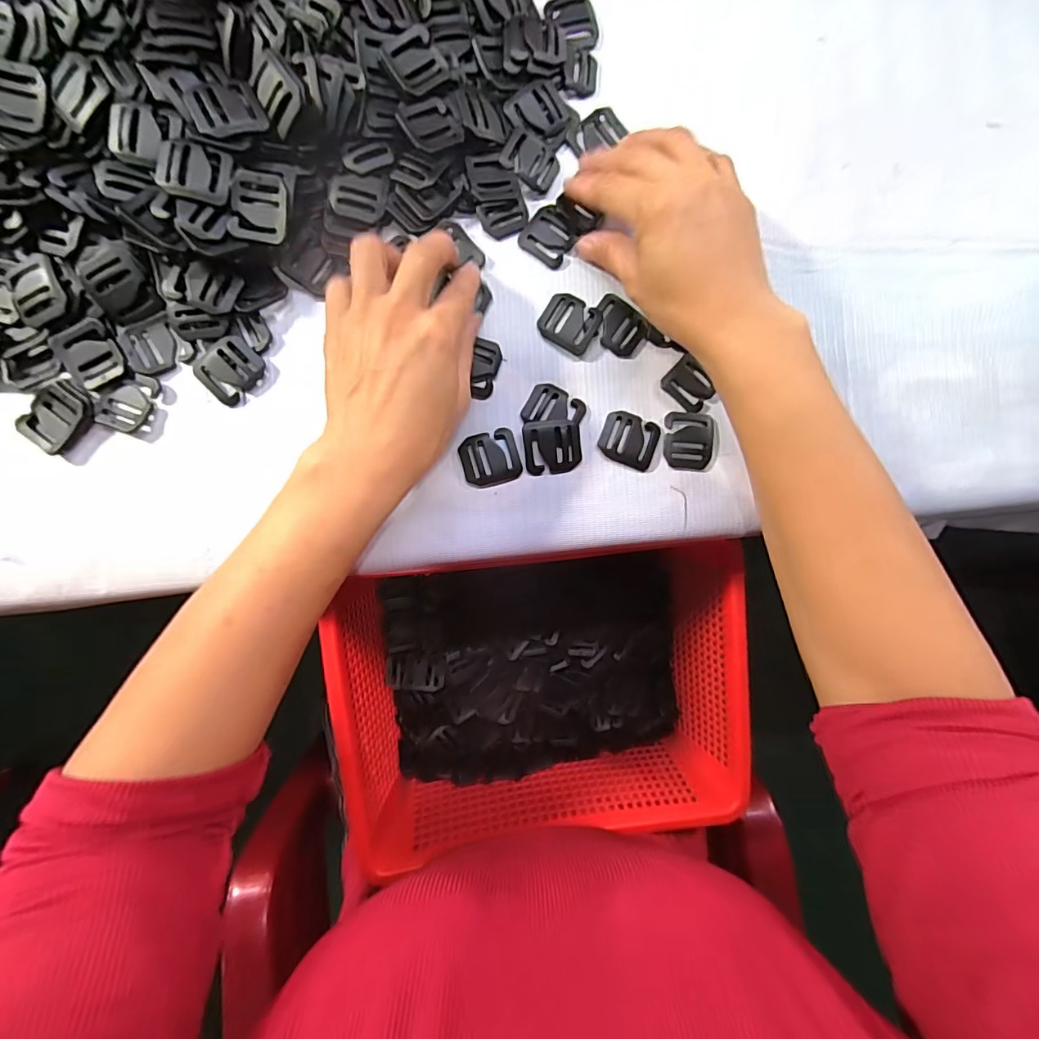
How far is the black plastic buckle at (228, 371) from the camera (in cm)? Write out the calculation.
Edges: (207, 347), (252, 390)
Physical size ≈ 3.6 cm
Size in the image = √((252 − 207)² + (390 − 347)²) = 62 px
Focal length ≈ 480 px
Distance = focal length × physical size ÷ size in the image = 480 × 3.6 ÷ 62 = 27.9 cm
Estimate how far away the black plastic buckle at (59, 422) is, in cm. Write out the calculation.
Edges: (80, 388), (35, 445)
Physical size ≈ 4.1 cm
Size in the image = √((80 − 35)² + (445 − 388)²) = 73 px
Distance = focal length × physical size ÷ size in the image = 480 × 4.1 ÷ 73 = 27.0 cm
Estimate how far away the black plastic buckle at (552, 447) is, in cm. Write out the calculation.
Edges: (523, 447), (580, 447)
Physical size ≈ 3.5 cm
Size in the image = 580 − 523 = 57 px
Distance = focal length × physical size ÷ size in the image = 480 × 3.5 ÷ 57 = 29.5 cm
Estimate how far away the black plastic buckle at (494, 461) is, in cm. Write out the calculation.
Edges: (461, 467), (519, 451)
Physical size ≈ 3.6 cm
Size in the image = √((519 − 461)² + (467 − 451)²) = 60 px
Distance = focal length × physical size ÷ size in the image = 480 × 3.6 ÷ 60 = 28.8 cm
